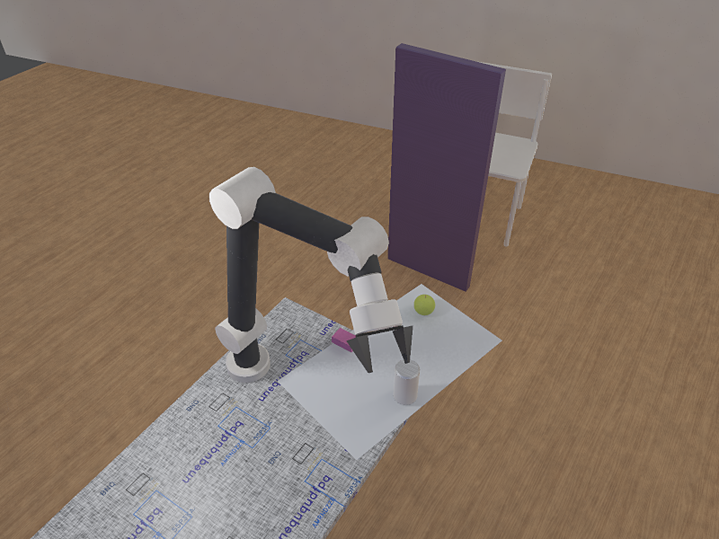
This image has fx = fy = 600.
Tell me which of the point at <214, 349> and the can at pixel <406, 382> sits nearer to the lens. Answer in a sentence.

Between the point at <214, 349> and the can at pixel <406, 382>, the lens is nearest to the can at pixel <406, 382>.

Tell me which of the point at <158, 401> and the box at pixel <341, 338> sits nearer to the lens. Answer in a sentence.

Between the point at <158, 401> and the box at pixel <341, 338>, the lens is nearest to the box at pixel <341, 338>.

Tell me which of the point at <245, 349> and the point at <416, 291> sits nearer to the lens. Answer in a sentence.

Between the point at <245, 349> and the point at <416, 291>, the lens is nearest to the point at <245, 349>.

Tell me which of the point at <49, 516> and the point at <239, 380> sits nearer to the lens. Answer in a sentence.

Between the point at <49, 516> and the point at <239, 380>, the lens is nearest to the point at <239, 380>.

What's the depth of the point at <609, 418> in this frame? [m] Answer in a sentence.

The camera is separated from the point at <609, 418> by 2.56 metres.

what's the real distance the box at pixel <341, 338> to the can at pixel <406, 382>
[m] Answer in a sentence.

The box at pixel <341, 338> and the can at pixel <406, 382> are 0.29 metres apart.

